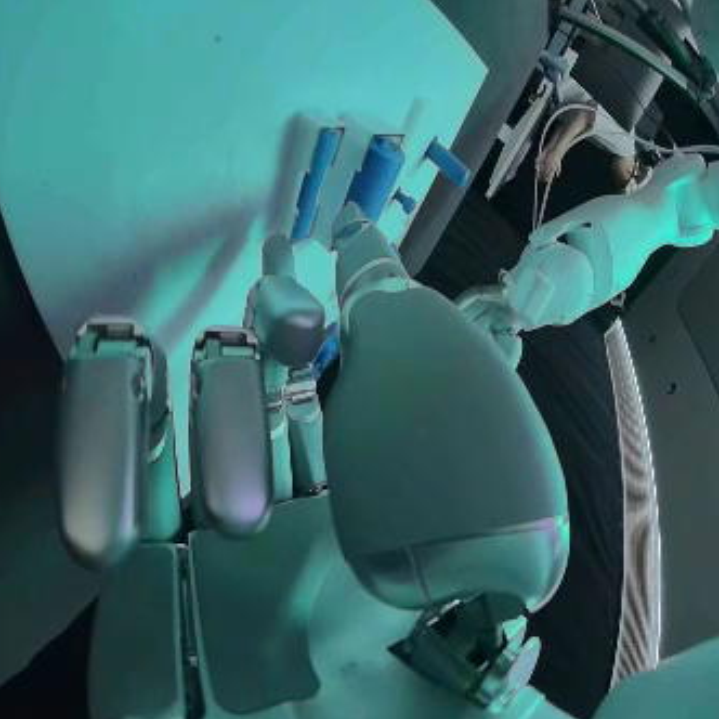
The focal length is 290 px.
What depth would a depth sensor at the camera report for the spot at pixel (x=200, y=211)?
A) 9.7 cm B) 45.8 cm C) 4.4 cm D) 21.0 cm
A
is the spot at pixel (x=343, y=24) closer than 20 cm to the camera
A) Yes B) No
A
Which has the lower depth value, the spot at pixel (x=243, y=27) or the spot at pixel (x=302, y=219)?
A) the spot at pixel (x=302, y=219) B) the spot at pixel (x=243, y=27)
B
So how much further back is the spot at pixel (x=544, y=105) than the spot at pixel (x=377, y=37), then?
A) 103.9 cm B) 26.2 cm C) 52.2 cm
A
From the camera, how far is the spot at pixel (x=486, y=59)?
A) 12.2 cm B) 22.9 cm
B
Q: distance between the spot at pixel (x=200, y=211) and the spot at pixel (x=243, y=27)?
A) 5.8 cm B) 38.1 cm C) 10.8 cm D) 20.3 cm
A
